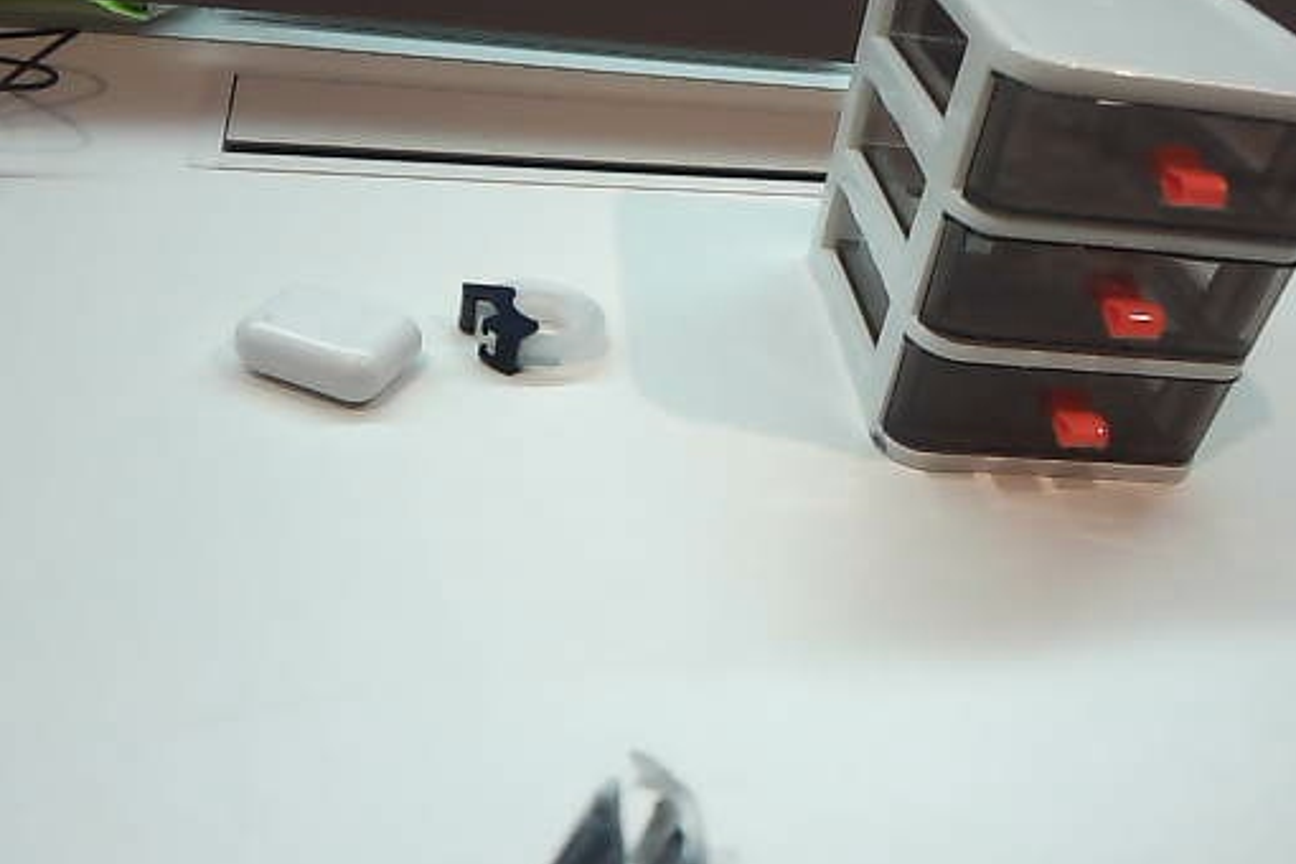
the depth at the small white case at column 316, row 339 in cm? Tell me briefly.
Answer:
Close to 39.3cm.
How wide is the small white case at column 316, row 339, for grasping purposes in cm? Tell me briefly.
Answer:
Something like 3.6cm.
